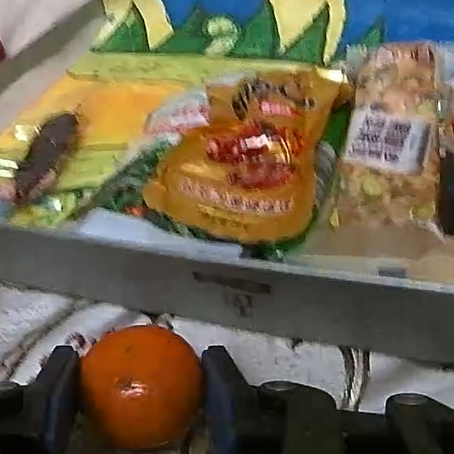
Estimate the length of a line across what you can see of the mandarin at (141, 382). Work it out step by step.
Actual span: about 3.0 cm
Edges: (141, 324), (141, 451)
Span in the image = 451 - 324 = 127 px
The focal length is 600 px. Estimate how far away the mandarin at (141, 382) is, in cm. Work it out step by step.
Distance from the camera = focal length * actual span / span in the image = 600 * 3.0 / 127 = 14.2 cm
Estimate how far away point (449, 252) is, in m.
0.164
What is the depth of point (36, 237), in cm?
21.1
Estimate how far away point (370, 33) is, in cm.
32.5
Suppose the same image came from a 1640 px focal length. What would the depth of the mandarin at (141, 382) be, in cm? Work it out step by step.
Distance from the camera = focal length * actual span / span in the image = 1640 * 3.0 / 127 = 38.7 cm
